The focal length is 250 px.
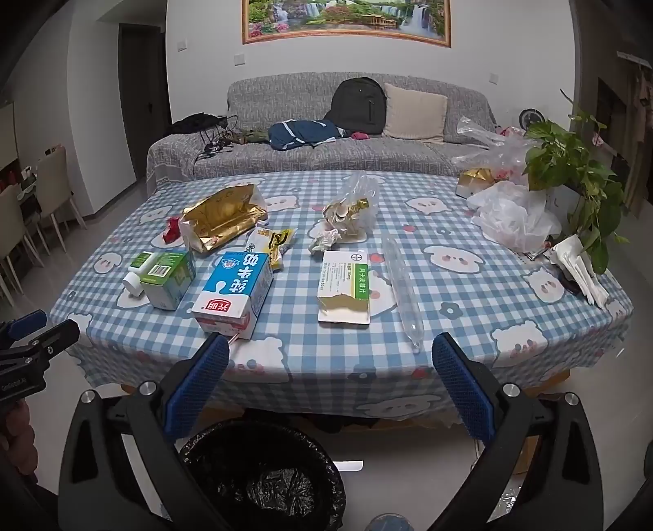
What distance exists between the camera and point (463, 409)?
0.070 metres

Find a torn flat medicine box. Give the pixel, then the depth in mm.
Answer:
(345, 286), 300 mm

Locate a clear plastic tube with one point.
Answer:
(402, 290)

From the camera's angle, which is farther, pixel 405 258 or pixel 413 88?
pixel 413 88

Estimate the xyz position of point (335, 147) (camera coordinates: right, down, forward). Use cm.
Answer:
(1.4, -58.1, 113.9)

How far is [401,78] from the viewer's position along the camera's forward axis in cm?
135.0

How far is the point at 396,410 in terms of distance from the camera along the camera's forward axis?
12.60 inches

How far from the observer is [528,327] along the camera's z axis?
0.262 meters

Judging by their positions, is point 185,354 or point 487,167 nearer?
point 185,354

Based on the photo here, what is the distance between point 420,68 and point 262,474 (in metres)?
2.334

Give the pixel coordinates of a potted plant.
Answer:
[571,163]

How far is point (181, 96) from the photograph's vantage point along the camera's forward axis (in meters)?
1.443

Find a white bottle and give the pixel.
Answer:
(137, 276)

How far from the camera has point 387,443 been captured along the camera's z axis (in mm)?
527

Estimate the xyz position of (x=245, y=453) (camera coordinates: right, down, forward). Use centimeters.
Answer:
(-18.4, 39.2, 39.4)

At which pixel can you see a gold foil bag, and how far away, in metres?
(223,217), 0.432 metres

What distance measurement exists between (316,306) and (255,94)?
1.715 meters

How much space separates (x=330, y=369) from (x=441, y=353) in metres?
0.169

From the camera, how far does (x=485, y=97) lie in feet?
4.626

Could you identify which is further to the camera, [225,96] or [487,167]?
[225,96]

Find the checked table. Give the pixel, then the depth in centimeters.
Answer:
[469, 294], 31.7 centimeters

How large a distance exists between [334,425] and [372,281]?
307 mm

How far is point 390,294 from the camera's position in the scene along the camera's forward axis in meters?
0.321
